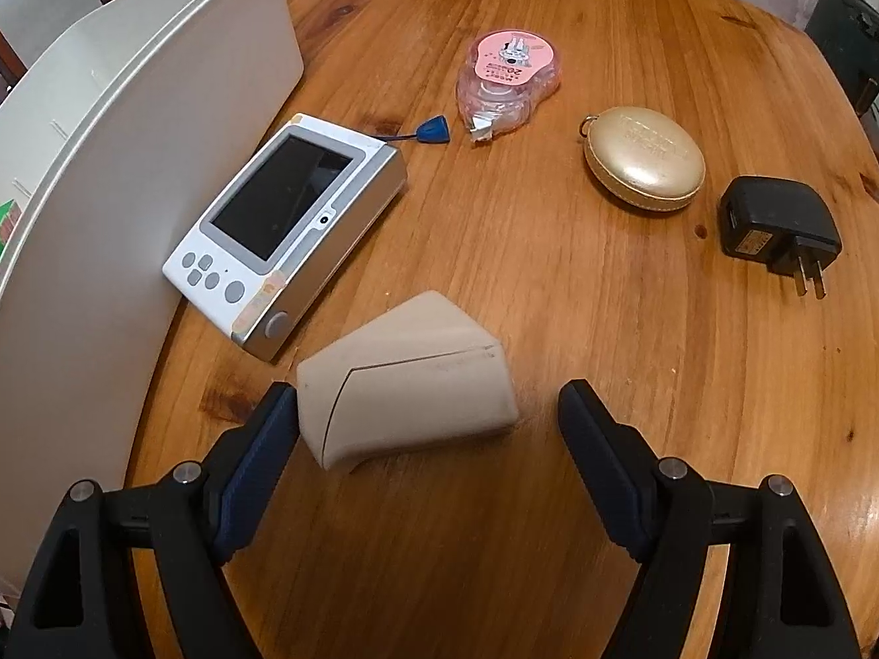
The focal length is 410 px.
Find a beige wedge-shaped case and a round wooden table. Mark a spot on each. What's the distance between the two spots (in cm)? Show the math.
Beige wedge-shaped case: at (406, 380), depth ≈ 11.0 cm
Round wooden table: at (558, 89), depth ≈ 18.9 cm
Gap across the image ≈ 14.6 cm
Depth gap = 18.9 - 11.0 = 7.9 cm
Straight-line distance = √(gap across the image² + depth gap²) = √(14.6² + 7.9²) = 16.6 cm
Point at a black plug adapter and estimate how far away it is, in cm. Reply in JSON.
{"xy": [776, 225], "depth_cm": 11.6}
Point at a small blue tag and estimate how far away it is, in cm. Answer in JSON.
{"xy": [436, 129], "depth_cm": 17.5}
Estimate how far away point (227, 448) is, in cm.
8.0
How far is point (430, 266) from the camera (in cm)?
15.2
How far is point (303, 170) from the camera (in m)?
0.147
